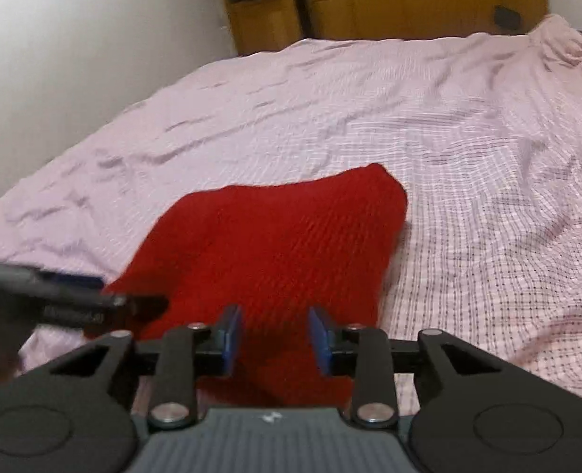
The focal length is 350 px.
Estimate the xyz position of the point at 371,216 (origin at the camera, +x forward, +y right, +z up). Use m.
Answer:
(0.278, 0.065, 0.016)

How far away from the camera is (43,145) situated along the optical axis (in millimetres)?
1710

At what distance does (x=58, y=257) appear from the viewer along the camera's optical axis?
46.1cm

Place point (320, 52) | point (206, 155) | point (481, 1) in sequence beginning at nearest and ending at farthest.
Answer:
1. point (206, 155)
2. point (320, 52)
3. point (481, 1)

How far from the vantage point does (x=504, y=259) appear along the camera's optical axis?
0.902 feet

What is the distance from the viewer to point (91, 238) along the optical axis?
480 millimetres

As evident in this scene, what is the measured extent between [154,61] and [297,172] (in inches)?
104.63

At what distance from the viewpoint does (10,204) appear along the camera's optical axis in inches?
28.22

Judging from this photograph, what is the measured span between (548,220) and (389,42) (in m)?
1.27

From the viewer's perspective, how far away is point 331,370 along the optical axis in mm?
98

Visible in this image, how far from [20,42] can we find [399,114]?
216.9 cm

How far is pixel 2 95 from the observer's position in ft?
4.47

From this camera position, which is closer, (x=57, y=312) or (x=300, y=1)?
(x=57, y=312)

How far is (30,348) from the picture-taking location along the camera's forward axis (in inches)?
11.71

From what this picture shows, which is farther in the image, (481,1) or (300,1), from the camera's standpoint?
(300,1)

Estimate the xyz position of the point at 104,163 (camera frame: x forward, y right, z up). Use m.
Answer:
(0.715, -0.427, 0.168)

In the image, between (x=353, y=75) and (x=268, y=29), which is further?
(x=268, y=29)

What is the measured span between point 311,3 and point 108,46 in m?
1.94

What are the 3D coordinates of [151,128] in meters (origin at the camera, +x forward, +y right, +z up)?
(0.882, -0.384, 0.300)

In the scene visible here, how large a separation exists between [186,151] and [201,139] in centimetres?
4.3

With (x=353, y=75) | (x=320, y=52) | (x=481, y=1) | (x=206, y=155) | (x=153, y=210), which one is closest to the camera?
(x=153, y=210)

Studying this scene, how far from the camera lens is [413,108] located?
61.0 cm

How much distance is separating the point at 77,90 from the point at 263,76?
1593 millimetres
